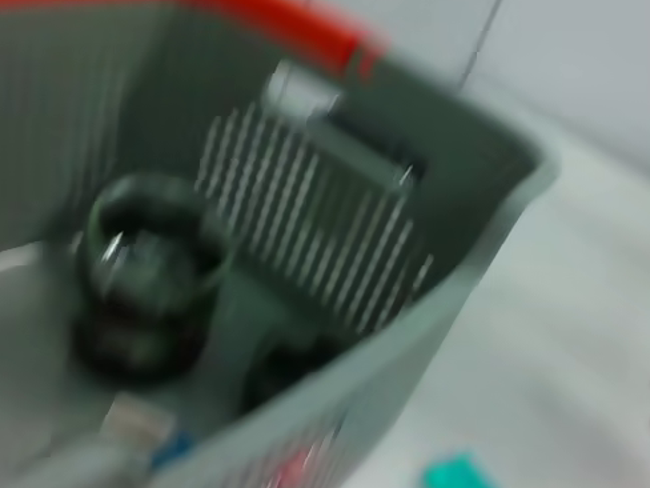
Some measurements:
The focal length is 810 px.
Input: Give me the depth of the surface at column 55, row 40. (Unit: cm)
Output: Seen from the camera, the surface at column 55, row 40 lies at a depth of 42.3 cm.
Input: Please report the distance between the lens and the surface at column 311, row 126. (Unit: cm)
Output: The surface at column 311, row 126 sits 47.3 cm from the camera.
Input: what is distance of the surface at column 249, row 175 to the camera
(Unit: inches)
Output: From where the picture was taken, the surface at column 249, row 175 is about 19.9 in away.
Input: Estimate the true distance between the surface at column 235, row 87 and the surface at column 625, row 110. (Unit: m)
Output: The actual distance between the surface at column 235, row 87 and the surface at column 625, row 110 is close to 0.563 m.
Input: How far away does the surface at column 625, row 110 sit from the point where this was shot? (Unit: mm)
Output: The range from the camera to the surface at column 625, row 110 is 901 mm.
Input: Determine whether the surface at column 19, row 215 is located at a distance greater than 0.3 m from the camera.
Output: yes
